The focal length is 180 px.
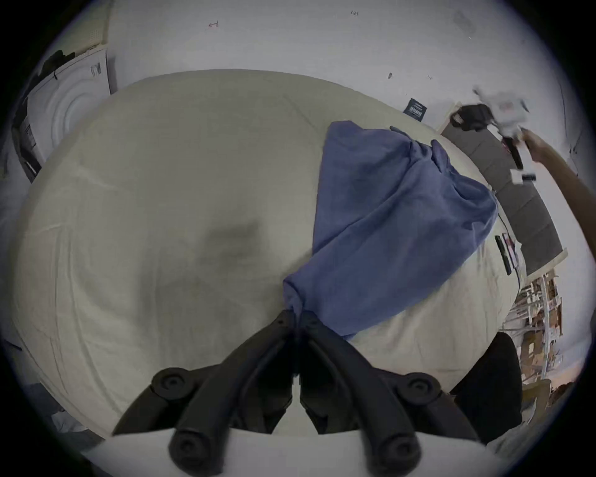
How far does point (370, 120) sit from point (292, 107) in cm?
23.6

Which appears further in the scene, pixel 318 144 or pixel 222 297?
pixel 318 144

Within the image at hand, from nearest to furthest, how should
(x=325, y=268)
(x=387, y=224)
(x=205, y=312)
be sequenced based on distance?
(x=205, y=312) → (x=325, y=268) → (x=387, y=224)

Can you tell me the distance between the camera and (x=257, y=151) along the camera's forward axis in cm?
19.9

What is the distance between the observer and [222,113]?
23.5 centimetres

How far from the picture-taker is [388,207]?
0.19 m

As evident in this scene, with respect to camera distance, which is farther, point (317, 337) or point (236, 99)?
point (236, 99)

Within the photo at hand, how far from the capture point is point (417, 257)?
0.18 metres

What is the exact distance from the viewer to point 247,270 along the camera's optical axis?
0.430 ft

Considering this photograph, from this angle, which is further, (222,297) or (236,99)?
(236,99)

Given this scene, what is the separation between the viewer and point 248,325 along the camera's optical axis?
0.11 metres

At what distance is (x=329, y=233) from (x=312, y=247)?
2.4cm

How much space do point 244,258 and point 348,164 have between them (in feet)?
0.59

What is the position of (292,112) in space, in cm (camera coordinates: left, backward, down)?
(1.2, -28.2, -24.4)

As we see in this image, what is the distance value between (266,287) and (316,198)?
0.11 meters

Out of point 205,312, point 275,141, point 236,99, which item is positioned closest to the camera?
point 205,312

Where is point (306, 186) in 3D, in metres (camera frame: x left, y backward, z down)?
(-0.008, -0.188, -0.059)

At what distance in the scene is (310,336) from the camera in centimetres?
7.8

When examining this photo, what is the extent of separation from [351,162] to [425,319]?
0.713 ft

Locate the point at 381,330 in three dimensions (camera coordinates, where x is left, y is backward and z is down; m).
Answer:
(-0.075, -0.133, 0.082)

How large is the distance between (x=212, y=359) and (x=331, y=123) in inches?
14.43

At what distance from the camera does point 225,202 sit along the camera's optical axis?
0.506 feet

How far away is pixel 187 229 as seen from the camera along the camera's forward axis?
0.434 ft
